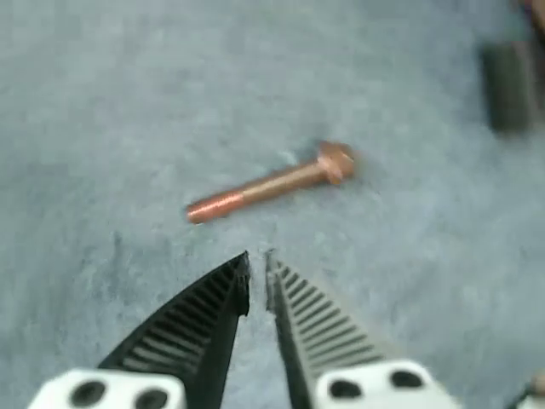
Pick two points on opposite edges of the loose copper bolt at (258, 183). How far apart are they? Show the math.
Physical size ≈ 7.4 cm
Opposite edges: (194, 202), (354, 156)
Apparent size = √((354 − 194)² + (202 − 156)²) = 166 px
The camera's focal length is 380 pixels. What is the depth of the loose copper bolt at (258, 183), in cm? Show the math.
Distance from the camera = focal length × physical size ÷ apparent size = 380 × 7.4 ÷ 166 = 16.9 cm
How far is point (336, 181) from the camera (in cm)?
16.1
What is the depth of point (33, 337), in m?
0.216
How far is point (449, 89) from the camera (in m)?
0.147
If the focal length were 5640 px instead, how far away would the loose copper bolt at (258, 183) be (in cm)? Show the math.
Distance from the camera = focal length × physical size ÷ apparent size = 5640 × 7.4 ÷ 166 = 251.4 cm
